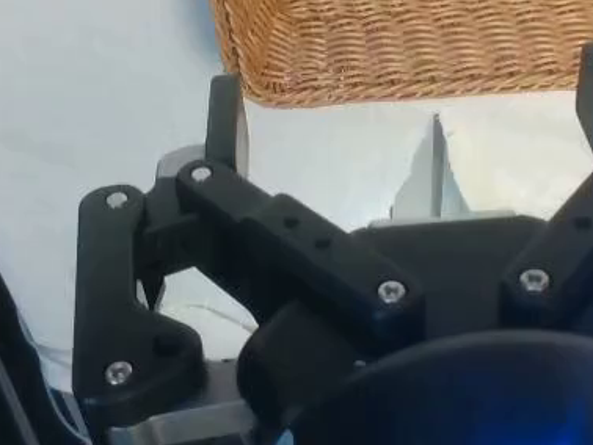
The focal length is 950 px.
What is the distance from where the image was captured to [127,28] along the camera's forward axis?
0.64 m

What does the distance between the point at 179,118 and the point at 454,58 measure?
0.21 m

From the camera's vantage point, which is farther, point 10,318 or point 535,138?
point 10,318

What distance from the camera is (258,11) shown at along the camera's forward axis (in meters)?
0.59

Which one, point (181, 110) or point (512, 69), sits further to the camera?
point (181, 110)

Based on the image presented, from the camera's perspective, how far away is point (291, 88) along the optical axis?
601 millimetres

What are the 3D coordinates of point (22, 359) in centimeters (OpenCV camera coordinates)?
(-30.5, 15.3, 106.7)

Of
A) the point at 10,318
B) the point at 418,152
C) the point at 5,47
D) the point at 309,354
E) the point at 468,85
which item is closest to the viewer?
the point at 309,354

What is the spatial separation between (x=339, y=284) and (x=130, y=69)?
556 millimetres

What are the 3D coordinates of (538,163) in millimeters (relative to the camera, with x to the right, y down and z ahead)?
(183, -44, 721)

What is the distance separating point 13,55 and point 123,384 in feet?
1.86

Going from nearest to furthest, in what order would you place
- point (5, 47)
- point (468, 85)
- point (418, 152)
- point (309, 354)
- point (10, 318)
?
point (309, 354)
point (468, 85)
point (5, 47)
point (418, 152)
point (10, 318)

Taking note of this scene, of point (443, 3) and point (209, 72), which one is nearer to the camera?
point (443, 3)

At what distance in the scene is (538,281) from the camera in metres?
0.13

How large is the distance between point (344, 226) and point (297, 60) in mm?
204

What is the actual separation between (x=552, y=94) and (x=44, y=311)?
494mm

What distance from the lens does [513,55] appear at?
23.64 inches

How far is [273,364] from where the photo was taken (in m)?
0.14

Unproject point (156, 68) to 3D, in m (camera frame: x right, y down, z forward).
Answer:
(-0.098, -0.108, 0.666)

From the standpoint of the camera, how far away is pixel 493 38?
0.61m

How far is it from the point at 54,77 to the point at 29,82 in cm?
1.9

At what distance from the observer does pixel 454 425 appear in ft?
0.37

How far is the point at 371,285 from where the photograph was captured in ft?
0.44
